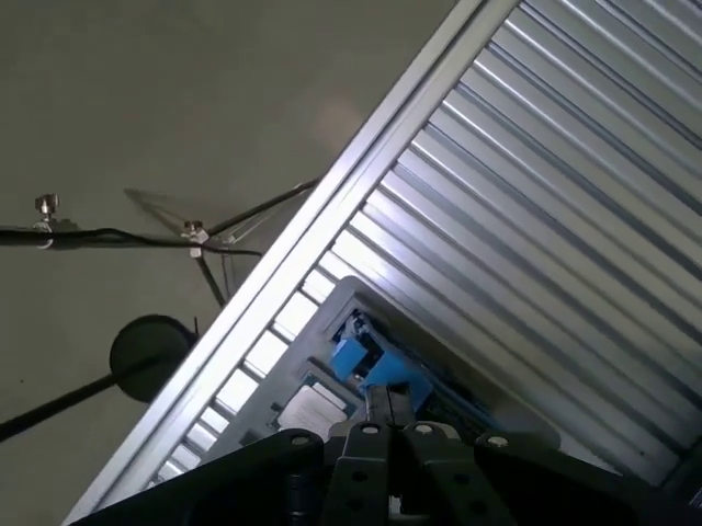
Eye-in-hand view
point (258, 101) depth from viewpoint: 113.6 cm
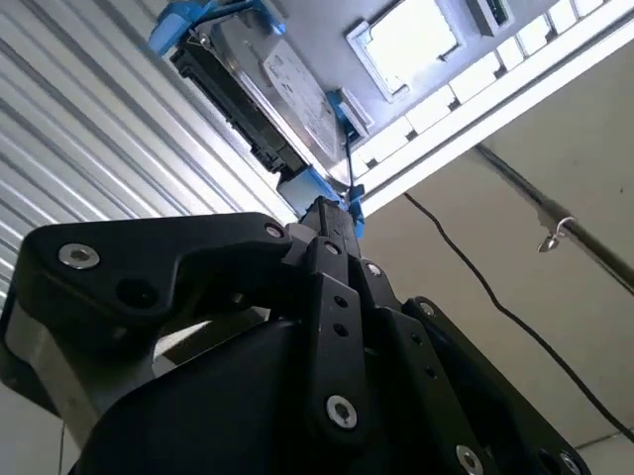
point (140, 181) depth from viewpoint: 34.0 cm
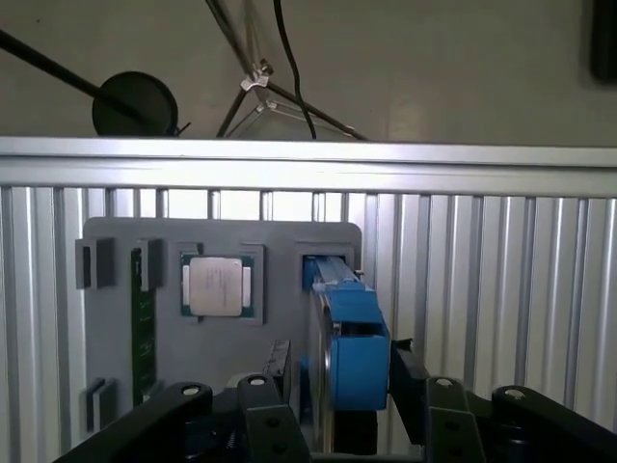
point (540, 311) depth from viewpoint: 28.9 cm
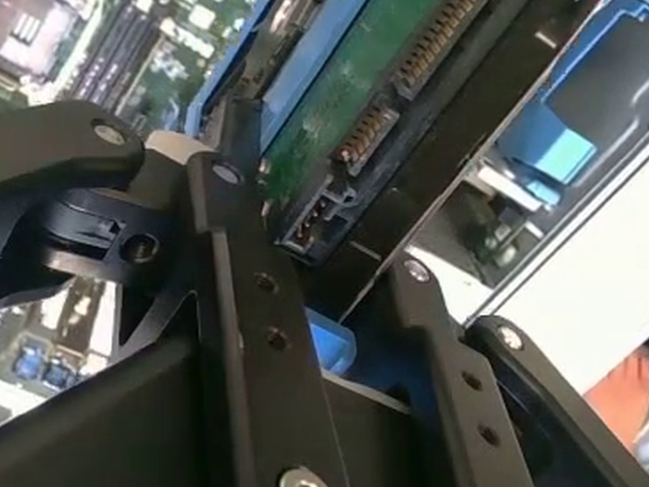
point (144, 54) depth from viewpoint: 46.7 cm
